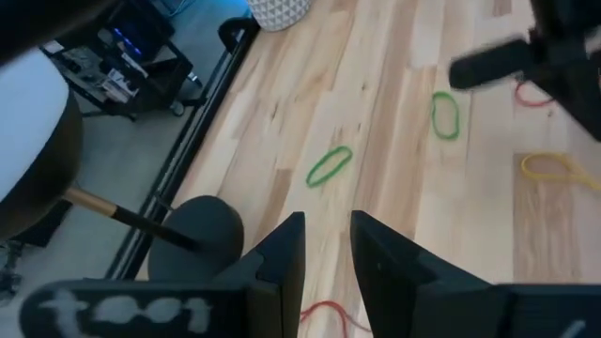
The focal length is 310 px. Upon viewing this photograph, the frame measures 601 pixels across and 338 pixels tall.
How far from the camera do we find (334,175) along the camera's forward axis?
0.41 meters

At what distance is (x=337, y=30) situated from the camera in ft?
1.88

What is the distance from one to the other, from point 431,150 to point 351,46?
265 millimetres

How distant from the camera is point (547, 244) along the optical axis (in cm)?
26.9

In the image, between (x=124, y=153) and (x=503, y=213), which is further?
(x=124, y=153)

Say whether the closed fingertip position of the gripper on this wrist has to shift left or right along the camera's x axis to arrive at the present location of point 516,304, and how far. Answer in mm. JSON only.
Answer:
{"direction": "right", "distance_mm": 17}

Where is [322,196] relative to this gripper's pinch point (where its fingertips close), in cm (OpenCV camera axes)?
(1.6, 1.3, 29.0)

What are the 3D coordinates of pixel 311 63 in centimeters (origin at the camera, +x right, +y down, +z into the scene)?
(1.6, -19.9, 55.6)

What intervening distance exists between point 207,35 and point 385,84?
9.362 feet

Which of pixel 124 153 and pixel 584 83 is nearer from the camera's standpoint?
pixel 584 83

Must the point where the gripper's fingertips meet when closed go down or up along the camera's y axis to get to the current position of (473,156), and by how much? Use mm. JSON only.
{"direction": "up", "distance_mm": 37}

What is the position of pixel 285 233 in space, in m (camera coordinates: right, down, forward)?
(-0.005, 0.017, 0.086)

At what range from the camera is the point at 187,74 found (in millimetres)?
2338

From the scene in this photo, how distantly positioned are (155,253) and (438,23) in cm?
55.2

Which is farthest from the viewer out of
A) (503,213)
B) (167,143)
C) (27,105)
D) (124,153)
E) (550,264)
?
(124,153)

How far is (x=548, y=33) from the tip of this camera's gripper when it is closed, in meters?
0.24

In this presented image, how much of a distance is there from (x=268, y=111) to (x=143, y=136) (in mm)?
2219

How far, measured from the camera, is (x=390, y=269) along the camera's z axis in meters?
0.07

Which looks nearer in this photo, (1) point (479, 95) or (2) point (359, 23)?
(1) point (479, 95)

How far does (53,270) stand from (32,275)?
23.9 centimetres

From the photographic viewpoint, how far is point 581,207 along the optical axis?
27.2cm

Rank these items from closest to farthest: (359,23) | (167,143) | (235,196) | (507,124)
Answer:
(507,124) → (235,196) → (359,23) → (167,143)

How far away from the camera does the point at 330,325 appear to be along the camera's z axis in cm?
31.6

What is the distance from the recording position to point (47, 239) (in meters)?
2.25

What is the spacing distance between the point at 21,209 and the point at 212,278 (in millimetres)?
211

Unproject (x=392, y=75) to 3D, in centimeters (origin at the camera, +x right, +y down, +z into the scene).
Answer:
(13.4, -14.5, 45.4)

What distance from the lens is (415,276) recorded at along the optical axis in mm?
63
